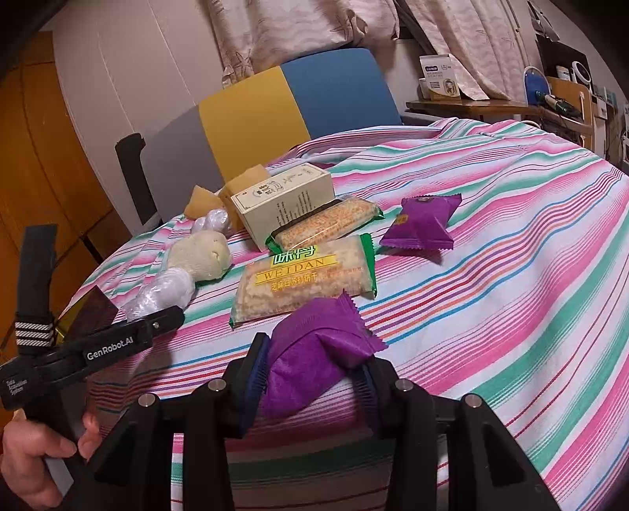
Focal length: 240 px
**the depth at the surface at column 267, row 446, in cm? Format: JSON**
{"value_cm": 9.5}

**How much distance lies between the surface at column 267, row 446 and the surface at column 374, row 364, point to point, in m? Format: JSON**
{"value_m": 0.067}

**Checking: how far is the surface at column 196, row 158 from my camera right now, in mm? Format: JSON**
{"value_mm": 834}

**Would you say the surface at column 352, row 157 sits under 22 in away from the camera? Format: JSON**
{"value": true}

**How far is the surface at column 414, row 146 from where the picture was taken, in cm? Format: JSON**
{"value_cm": 36.4}

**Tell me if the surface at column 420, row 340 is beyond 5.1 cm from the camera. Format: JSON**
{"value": true}

